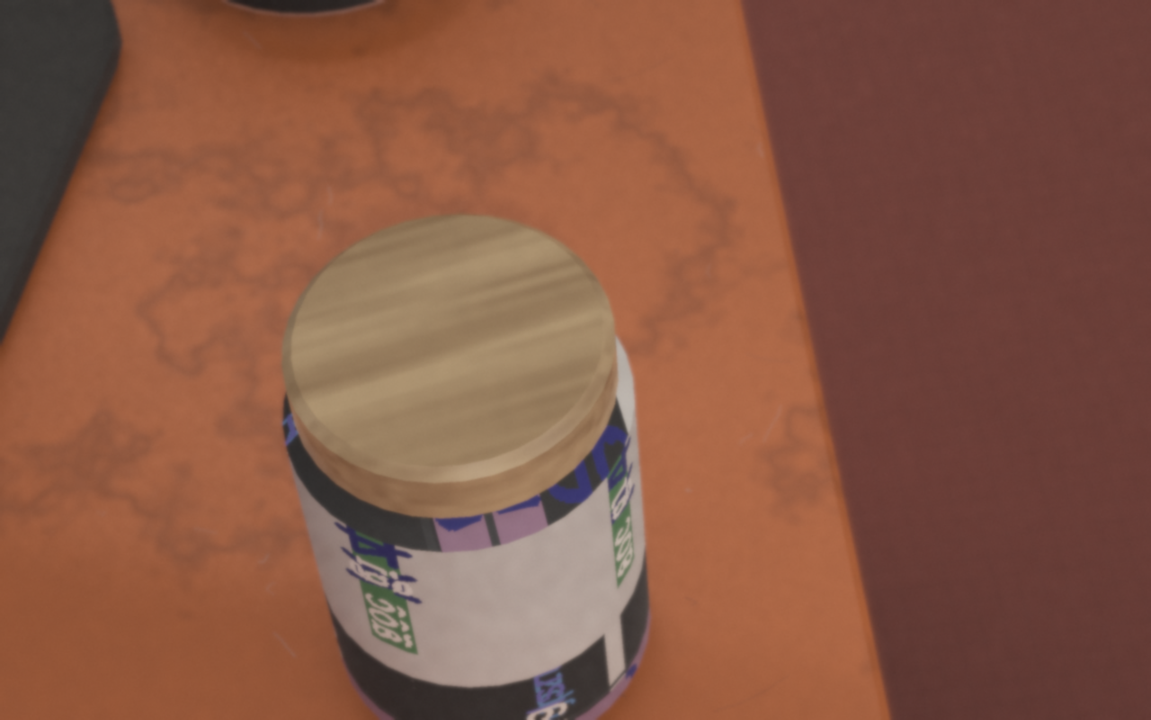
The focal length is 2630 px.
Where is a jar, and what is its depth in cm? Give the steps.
Position in the image: (469, 472)
Endpoints: (295, 483), (638, 458)
Apparent size = sqrt((638 - 295)^2 + (483 - 458)^2) = 344 px
True size: about 6.2 cm
Distance from the camera = focal length * true size / apparent size = 2630 * 6.2 / 344 = 47.4 cm
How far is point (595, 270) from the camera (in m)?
0.60
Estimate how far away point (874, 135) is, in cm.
144.7
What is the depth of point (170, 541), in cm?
56.2
